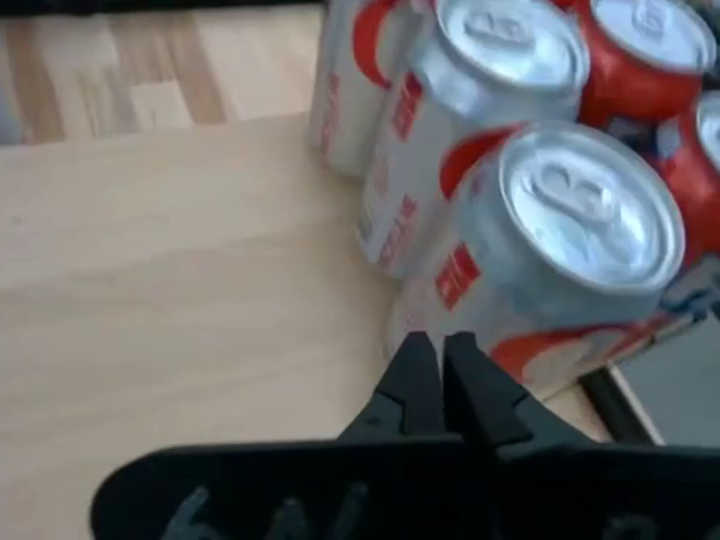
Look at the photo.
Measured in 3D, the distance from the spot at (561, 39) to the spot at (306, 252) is 14.3 cm.
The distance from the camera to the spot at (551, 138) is 13.4 cm.
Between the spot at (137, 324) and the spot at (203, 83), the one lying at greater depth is the spot at (203, 83).
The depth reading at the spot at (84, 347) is 20.1 cm.
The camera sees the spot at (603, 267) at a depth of 11.6 cm.
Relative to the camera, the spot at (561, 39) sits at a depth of 16.0 cm.
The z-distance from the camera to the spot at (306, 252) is 24.1 cm.
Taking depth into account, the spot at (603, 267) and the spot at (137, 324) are 18.0 cm apart.
